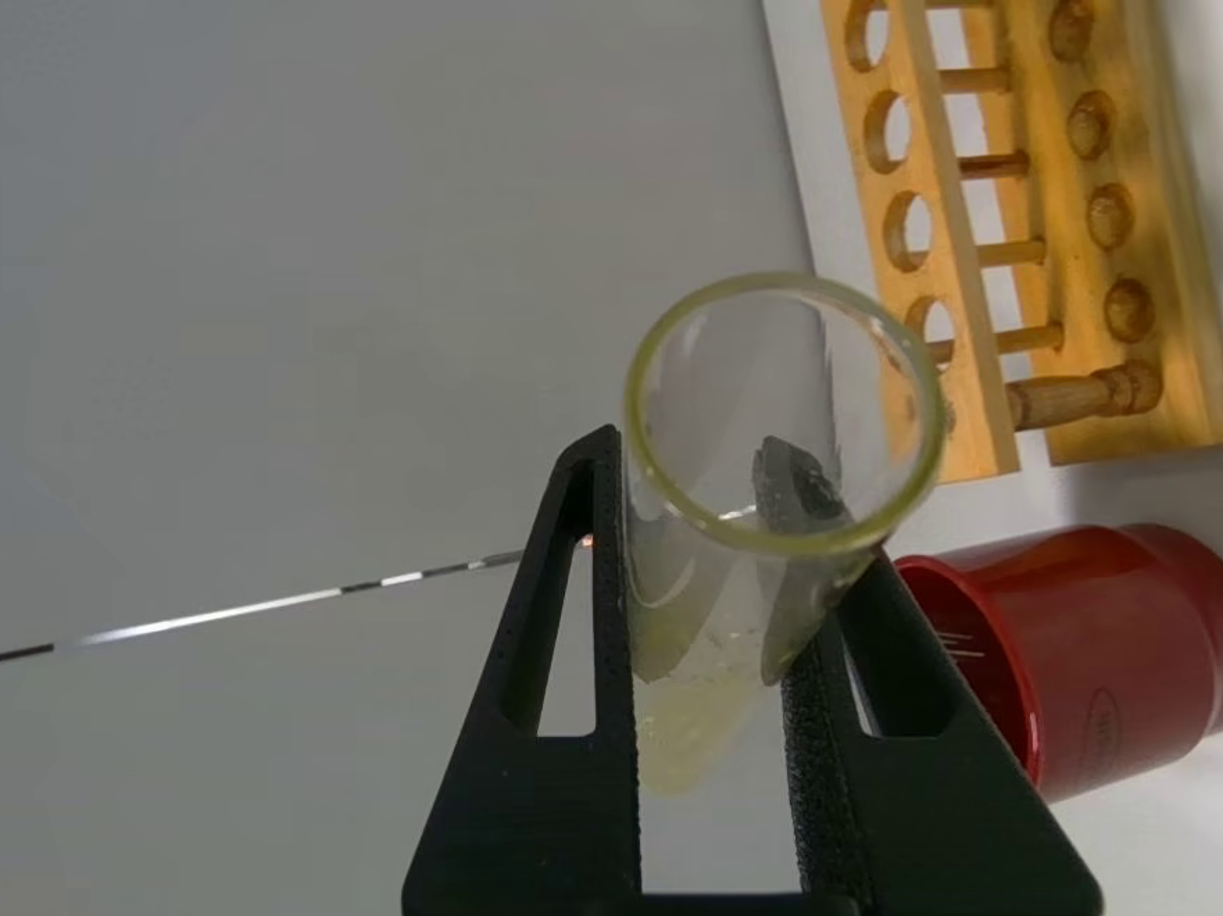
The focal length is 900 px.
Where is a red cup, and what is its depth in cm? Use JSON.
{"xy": [1095, 619], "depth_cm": 24.8}
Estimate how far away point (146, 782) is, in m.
0.392
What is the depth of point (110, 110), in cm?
39.9
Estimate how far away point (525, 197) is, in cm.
44.2
